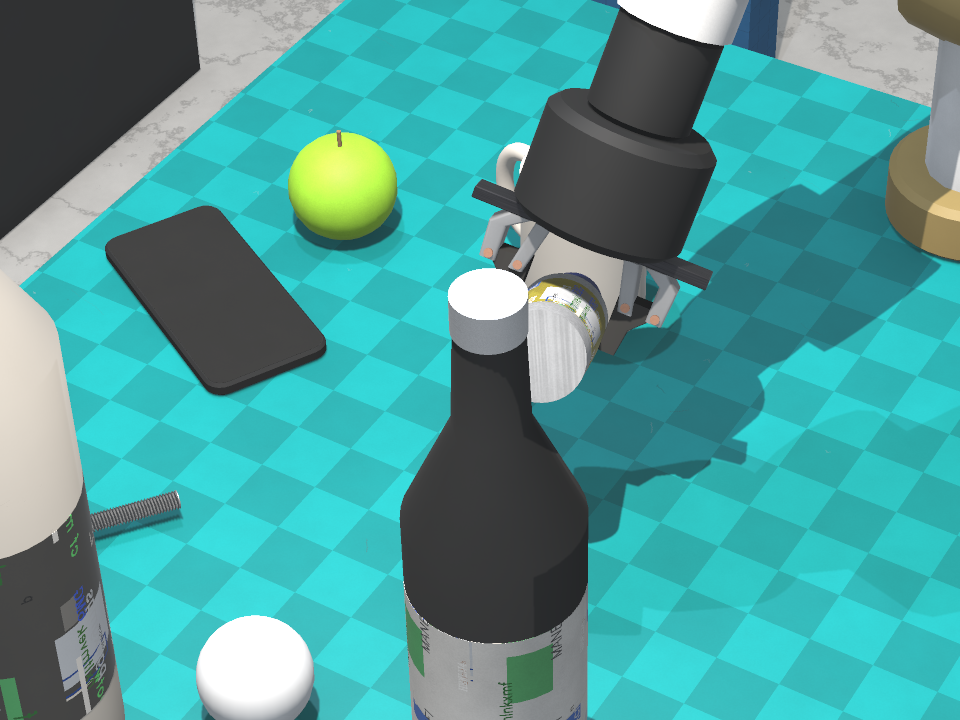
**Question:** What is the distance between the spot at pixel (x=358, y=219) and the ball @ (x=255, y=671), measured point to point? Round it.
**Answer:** Roughly 1 foot.

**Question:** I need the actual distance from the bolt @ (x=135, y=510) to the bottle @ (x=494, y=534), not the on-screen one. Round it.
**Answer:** The distance is about 1 foot.

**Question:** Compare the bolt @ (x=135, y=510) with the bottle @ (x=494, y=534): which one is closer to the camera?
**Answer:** the bottle

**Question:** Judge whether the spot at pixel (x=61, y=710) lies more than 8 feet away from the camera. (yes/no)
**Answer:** No

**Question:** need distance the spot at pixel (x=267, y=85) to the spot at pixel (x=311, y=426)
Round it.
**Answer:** Best guess: 1 foot.

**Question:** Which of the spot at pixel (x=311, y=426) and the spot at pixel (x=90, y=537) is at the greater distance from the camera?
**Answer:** It would be the spot at pixel (x=311, y=426).

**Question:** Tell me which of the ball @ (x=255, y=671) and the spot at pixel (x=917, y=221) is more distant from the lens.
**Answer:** That's the spot at pixel (x=917, y=221).

